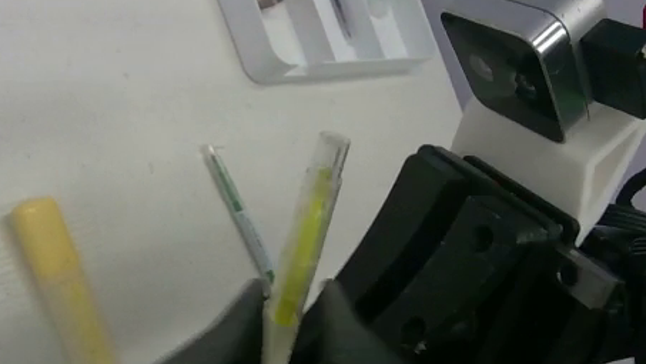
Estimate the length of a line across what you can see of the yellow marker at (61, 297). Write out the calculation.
Real size ~ 2.3 cm
Edge pixels: (46, 304), (88, 286)
Apparent size = sqrt((88 - 46)**2 + (304 - 286)**2) = 46 px
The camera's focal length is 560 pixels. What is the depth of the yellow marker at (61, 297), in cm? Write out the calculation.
Distance from the camera = focal length * real size / apparent size = 560 * 2.3 / 46 = 28.0 cm
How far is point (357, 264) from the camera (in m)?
0.19
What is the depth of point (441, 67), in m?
0.70
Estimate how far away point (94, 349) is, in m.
0.30
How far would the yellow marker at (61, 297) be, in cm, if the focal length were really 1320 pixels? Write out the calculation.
Distance from the camera = focal length * real size / apparent size = 1320 * 2.3 / 46 = 66.0 cm
